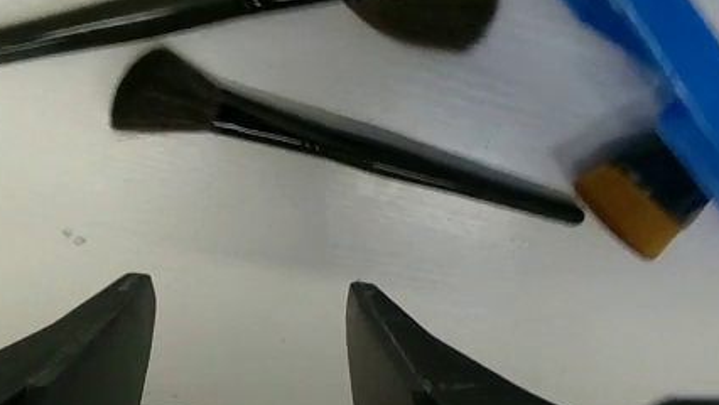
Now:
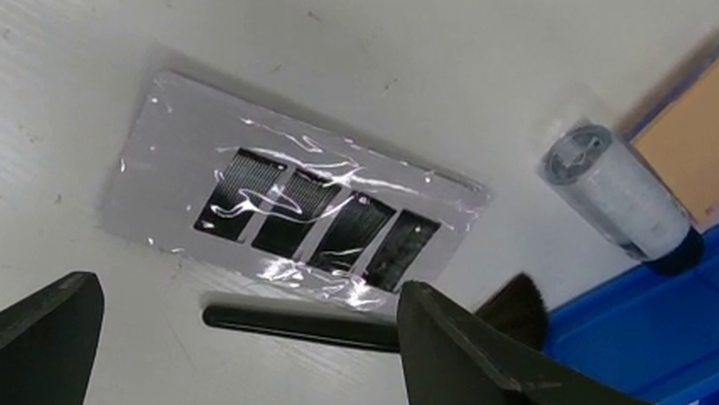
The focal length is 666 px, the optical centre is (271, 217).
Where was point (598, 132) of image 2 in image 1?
out of view
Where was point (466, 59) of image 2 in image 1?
out of view
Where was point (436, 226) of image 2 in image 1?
out of view
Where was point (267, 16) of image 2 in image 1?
out of view
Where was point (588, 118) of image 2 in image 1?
out of view
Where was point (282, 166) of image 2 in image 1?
out of view
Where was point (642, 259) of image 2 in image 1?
out of view
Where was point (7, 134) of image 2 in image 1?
out of view
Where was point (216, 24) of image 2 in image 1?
out of view
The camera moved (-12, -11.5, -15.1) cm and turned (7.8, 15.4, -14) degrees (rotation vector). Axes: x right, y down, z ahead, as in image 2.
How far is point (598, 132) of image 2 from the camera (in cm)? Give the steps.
In image 1: out of view, so can't triangulate
Depth by eye ≈ 30.3 cm
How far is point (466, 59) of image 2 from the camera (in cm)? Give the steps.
In image 1: out of view, so can't triangulate
Depth by eye ≈ 29.4 cm
